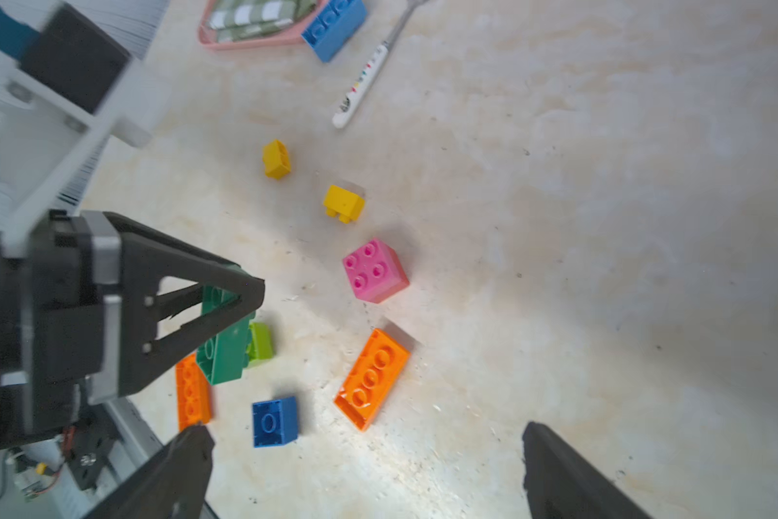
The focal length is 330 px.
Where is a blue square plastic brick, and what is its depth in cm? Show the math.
Pixel: (342, 14)
Opposite edges: (320, 11), (350, 36)
Size in the image = √((350 − 320)² + (36 − 11)²) = 39 px
Real size ≈ 3.8 cm
Distance = focal length × real size ÷ size in the image = 330 × 3.8 ÷ 39 = 32.2 cm
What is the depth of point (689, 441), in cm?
17.1
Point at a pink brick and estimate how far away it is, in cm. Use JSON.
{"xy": [372, 265], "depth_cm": 23.2}
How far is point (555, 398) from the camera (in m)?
0.20
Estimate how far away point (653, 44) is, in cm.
21.7
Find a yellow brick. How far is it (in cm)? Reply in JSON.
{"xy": [274, 151], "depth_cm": 32.7}
